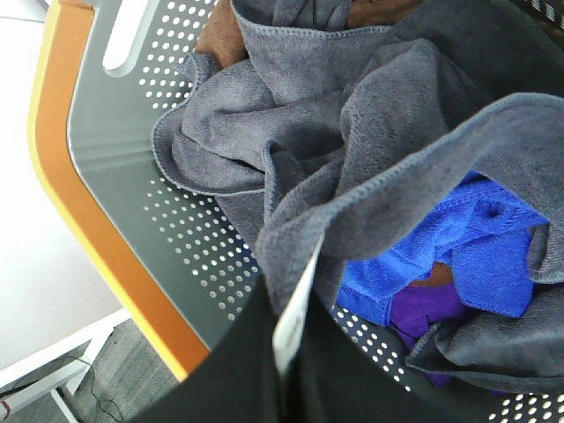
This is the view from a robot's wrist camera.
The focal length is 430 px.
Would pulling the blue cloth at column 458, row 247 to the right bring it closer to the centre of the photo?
no
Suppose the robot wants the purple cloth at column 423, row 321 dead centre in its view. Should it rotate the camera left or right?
right
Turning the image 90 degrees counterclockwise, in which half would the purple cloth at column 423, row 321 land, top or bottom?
top
